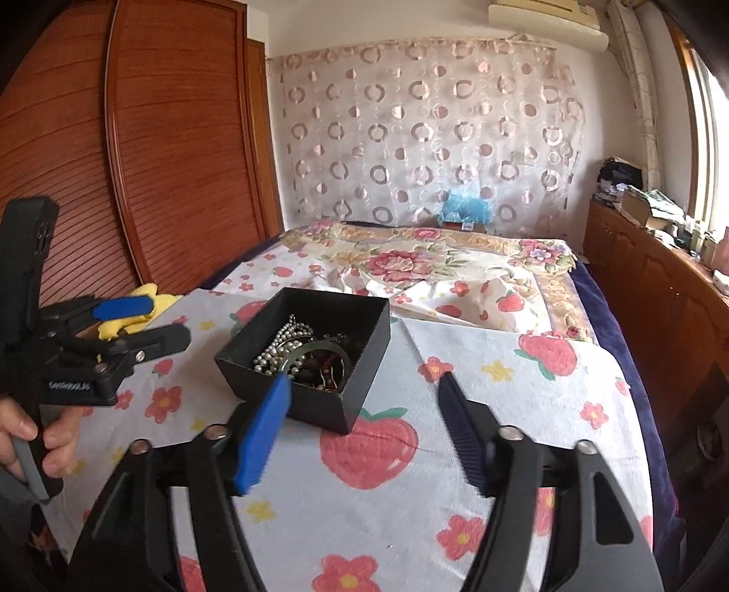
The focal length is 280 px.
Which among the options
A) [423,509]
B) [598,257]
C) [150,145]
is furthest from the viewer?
[598,257]

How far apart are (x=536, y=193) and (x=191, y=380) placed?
211.6 centimetres

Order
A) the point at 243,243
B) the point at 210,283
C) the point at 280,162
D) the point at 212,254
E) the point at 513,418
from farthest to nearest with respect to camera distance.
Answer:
the point at 280,162, the point at 243,243, the point at 212,254, the point at 210,283, the point at 513,418

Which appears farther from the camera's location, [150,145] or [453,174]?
[453,174]

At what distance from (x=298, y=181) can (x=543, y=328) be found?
2095 millimetres

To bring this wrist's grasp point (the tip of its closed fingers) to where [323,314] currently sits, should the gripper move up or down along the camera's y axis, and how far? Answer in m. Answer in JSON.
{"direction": "up", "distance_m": 0.028}

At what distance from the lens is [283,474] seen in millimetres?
186

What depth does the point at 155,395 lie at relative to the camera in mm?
252

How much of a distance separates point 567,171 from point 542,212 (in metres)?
0.384

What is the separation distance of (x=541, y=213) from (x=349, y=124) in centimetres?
154.2

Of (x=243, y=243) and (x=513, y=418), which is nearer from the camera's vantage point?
(x=513, y=418)

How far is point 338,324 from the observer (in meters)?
0.309

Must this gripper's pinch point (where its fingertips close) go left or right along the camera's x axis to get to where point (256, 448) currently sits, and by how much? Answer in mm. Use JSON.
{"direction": "left", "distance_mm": 32}

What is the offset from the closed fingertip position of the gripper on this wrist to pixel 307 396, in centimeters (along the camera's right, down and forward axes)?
(-4.2, 3.0, 6.9)

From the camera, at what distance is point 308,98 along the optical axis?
1.699 metres

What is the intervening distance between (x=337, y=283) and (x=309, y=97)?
174.1cm

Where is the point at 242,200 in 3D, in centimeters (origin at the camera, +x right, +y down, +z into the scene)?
(-57.1, -50.6, 117.5)

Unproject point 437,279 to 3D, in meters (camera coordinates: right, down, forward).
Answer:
(0.266, -0.099, 0.983)

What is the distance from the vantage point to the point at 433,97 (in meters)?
1.481

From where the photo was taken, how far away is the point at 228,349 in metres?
0.239

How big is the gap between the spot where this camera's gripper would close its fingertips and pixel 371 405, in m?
0.124

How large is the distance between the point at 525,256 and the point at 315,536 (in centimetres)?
126.8

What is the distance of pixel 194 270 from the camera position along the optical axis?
3.183 ft

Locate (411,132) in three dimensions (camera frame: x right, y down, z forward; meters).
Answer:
(0.337, -1.226, 1.676)

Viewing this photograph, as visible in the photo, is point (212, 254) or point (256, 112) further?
point (256, 112)

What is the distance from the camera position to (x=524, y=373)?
0.815 ft

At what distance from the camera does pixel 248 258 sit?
111.9cm
